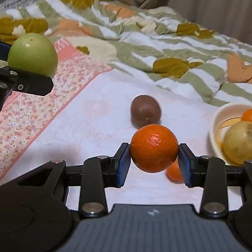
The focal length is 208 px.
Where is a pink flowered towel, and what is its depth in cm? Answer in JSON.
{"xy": [11, 117], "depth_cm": 31.7}
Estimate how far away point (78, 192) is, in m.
0.248
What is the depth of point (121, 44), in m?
0.951
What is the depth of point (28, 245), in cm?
3.5
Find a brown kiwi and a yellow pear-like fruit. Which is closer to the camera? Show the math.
Brown kiwi: at (145, 110), depth ≈ 34.0 cm
Yellow pear-like fruit: at (243, 142), depth ≈ 28.8 cm
Compare the depths: 28.8 < 34.0
Closer: yellow pear-like fruit
